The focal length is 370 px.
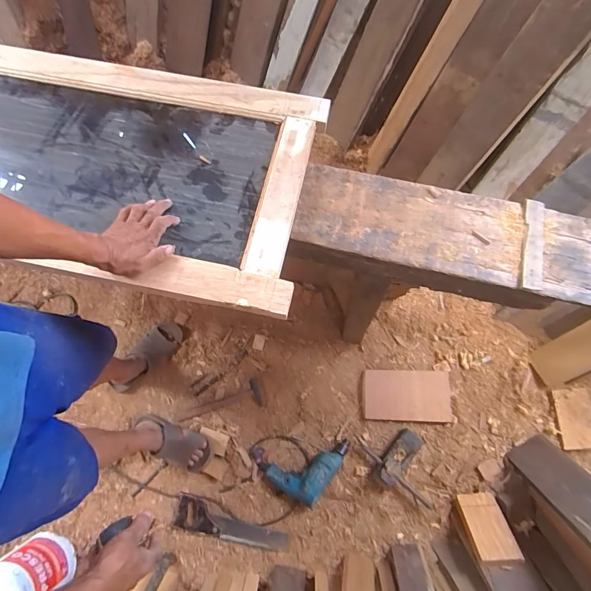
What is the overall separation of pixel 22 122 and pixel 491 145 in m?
1.057

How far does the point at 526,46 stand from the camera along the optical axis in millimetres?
760

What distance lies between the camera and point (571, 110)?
84.9cm

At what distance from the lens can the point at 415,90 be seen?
100.9 cm

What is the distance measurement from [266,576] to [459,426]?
2.251 feet

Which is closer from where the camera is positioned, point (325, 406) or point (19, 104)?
point (19, 104)

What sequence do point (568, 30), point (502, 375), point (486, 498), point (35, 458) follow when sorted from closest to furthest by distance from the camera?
point (35, 458) → point (568, 30) → point (486, 498) → point (502, 375)

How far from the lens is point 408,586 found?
0.885 meters

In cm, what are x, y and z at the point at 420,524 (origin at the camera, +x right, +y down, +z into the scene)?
(35.1, 64.4, 104.6)

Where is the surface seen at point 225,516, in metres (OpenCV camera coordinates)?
(-0.206, 0.643, 1.074)

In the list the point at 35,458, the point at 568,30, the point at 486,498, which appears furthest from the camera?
the point at 486,498

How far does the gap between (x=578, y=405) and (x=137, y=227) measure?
48.94 inches

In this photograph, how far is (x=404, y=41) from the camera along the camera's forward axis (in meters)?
0.940

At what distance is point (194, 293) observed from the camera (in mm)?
616

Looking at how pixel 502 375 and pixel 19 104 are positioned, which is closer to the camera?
pixel 19 104

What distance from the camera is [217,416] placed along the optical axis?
3.852 feet

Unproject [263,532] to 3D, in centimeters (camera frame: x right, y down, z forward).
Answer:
(-9.3, 68.1, 105.8)

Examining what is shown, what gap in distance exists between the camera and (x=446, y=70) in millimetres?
929

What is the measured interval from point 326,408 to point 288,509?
308mm

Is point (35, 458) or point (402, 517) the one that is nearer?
point (35, 458)

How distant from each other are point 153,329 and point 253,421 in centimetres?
46.0

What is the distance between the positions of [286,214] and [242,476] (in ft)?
2.712

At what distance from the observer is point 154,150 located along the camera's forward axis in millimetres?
722
